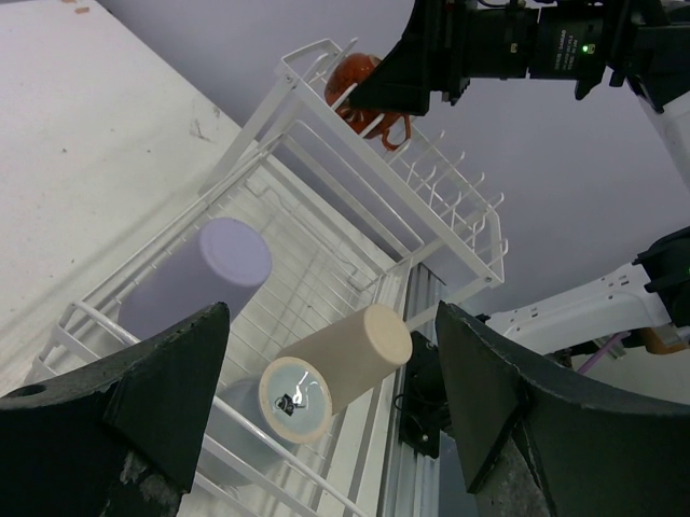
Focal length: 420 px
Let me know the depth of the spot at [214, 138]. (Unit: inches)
25.5

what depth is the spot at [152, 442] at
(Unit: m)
0.095

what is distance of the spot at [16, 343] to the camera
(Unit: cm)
33.5

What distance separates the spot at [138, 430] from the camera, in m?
0.089

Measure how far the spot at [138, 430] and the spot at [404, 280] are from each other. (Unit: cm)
51.8

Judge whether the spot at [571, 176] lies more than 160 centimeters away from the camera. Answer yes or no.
No

